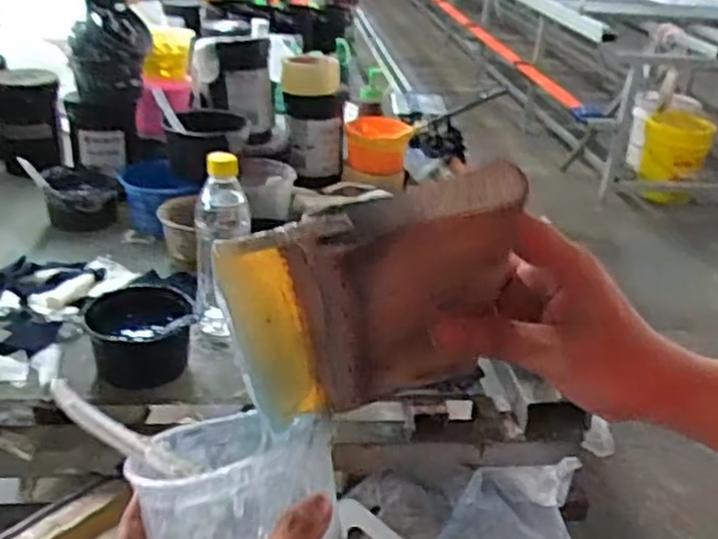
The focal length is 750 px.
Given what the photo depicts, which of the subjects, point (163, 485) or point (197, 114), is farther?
point (197, 114)

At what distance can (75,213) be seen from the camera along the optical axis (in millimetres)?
1060

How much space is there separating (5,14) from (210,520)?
74.60 inches

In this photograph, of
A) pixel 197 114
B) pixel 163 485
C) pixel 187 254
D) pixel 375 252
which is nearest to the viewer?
pixel 375 252

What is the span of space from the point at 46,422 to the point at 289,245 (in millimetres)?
586

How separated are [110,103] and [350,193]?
1.298 ft

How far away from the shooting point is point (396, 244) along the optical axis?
0.29 metres

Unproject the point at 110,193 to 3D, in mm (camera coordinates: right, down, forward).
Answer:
(-350, -107, 1058)

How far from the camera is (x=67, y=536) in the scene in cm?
72.9

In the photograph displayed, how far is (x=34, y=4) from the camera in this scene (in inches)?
72.68

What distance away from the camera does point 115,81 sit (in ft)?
3.48

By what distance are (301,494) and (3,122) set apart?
0.98 metres

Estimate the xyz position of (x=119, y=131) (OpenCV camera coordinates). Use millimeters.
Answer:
(-350, -201, 1099)

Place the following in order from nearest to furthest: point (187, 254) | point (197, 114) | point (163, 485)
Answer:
point (163, 485) → point (187, 254) → point (197, 114)

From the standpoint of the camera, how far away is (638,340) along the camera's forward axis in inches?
14.70

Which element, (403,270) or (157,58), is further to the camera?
(157,58)

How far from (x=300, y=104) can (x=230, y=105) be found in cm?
12.2

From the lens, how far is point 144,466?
0.38 metres

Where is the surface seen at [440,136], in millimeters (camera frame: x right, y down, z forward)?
(147, -239, 1344)

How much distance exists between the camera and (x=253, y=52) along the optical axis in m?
1.16

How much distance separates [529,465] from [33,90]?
935 millimetres

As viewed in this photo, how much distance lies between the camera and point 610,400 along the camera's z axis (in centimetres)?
36.9

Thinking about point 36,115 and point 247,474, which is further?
point 36,115
